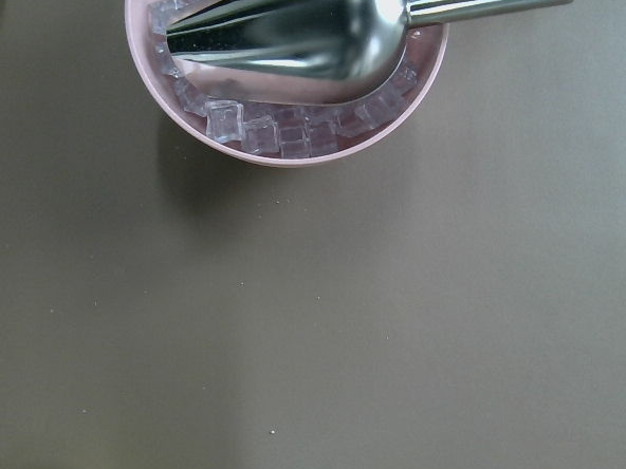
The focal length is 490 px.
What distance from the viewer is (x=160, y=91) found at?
0.299 meters

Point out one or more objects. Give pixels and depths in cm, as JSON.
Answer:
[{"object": "scoop", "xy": [295, 71], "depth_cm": 30.1}]

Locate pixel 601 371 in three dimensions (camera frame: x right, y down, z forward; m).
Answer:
(0.224, 0.106, 0.384)

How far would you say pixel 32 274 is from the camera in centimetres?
36.7

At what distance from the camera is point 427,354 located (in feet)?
1.238

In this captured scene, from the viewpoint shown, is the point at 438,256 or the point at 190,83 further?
the point at 438,256

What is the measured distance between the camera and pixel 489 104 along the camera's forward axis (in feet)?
1.319

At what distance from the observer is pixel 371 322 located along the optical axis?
14.86 inches

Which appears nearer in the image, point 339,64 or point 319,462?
point 339,64

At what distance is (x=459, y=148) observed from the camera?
0.397 metres

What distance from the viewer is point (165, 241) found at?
0.376m

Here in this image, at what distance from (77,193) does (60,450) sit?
19.0 cm

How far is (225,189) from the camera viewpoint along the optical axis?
0.383 meters

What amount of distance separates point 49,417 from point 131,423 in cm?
6.0

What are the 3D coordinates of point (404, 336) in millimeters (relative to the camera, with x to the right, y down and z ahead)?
(70, 78, 378)

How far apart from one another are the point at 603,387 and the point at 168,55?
40.0cm

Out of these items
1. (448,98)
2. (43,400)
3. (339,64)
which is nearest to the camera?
(339,64)

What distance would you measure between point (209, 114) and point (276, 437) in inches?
9.36
